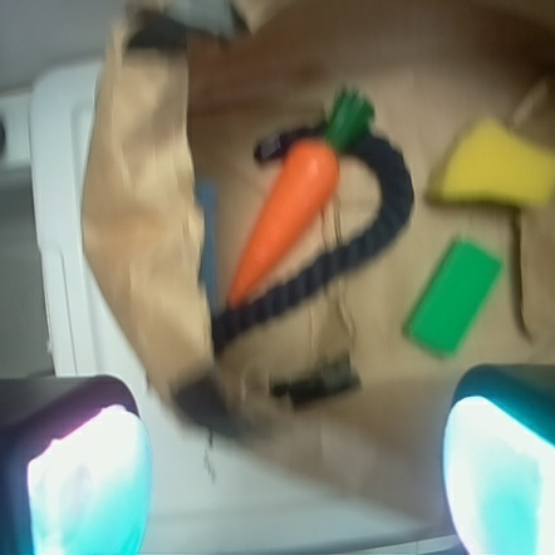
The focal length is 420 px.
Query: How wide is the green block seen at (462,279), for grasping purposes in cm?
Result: About 3.1 cm
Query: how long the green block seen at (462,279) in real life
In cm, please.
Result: About 6.1 cm
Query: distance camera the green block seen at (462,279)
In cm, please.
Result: About 22.3 cm
